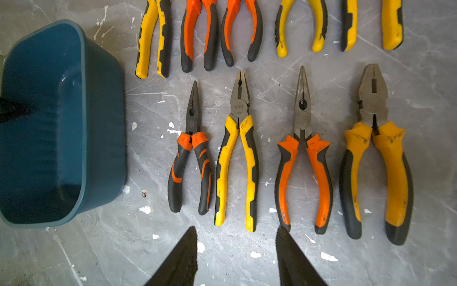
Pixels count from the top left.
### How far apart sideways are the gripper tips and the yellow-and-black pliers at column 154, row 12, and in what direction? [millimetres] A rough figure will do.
Should be 122 millimeters to the left.

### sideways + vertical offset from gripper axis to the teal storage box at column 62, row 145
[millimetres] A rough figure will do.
Move the gripper 301 millimeters to the left and 39 millimeters down.

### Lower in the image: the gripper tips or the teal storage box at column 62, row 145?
In the image, the gripper tips appear lower than the teal storage box at column 62, row 145.

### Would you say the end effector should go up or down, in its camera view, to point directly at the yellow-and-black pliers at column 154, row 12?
Camera frame says up.

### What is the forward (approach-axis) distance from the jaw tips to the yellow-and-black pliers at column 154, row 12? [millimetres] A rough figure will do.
Roughly 238 millimeters ahead of the tips.

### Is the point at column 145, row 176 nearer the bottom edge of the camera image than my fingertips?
No.

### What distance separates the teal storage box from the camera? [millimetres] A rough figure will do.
The teal storage box sits about 280 millimeters away.

